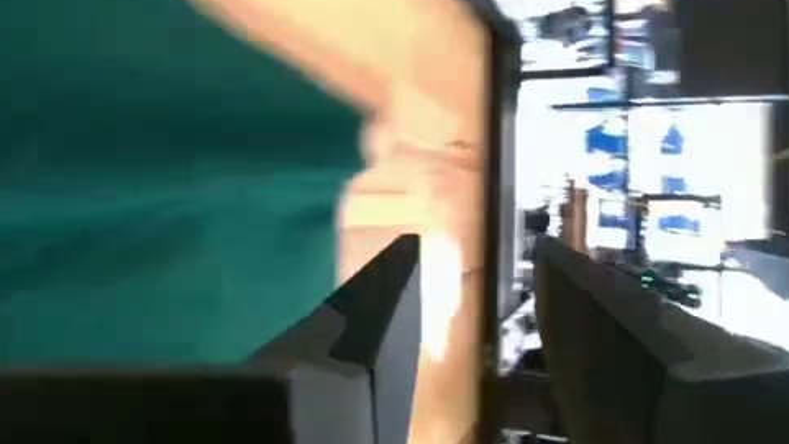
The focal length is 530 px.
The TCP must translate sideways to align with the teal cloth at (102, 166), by 0.103 metres left.
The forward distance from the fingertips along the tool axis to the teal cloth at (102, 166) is 0.042 metres.
